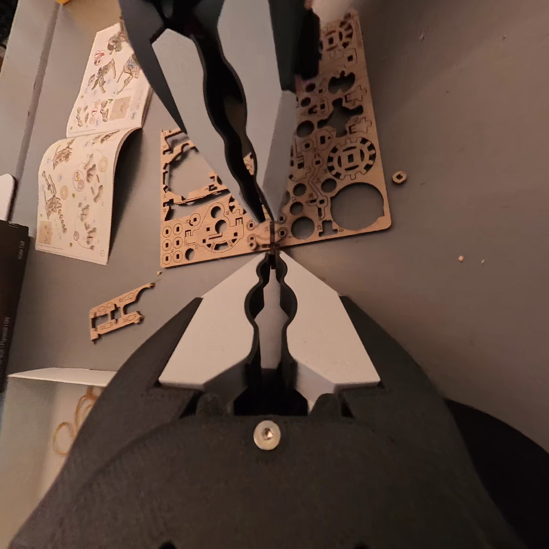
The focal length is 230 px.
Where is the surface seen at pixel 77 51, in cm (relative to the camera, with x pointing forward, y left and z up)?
(32.5, 27.8, 31.5)

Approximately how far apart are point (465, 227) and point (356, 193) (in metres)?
0.061

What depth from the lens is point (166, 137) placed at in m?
0.215

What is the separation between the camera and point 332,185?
6.06 inches

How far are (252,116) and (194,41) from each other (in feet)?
0.133

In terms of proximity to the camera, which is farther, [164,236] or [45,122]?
[45,122]

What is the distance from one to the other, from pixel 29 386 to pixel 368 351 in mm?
307

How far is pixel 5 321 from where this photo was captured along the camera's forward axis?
0.269 metres

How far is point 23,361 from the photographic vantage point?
0.258m

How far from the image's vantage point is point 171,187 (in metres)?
0.212

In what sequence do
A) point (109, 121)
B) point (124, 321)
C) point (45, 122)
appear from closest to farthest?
point (124, 321) < point (109, 121) < point (45, 122)

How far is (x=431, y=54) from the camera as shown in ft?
0.469

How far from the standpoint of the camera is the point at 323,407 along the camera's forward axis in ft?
0.190

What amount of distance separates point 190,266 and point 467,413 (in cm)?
19.1

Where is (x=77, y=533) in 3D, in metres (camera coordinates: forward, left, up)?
(0.038, 0.033, -0.043)

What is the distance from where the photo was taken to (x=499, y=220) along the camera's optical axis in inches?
4.62

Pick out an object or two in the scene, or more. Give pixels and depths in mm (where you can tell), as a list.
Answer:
- small offcut (115,314): 214 mm
- loose square ring (399,177)
- open instruction booklet (83,178): 242 mm
- punched wooden parts sheet (341,178): 149 mm
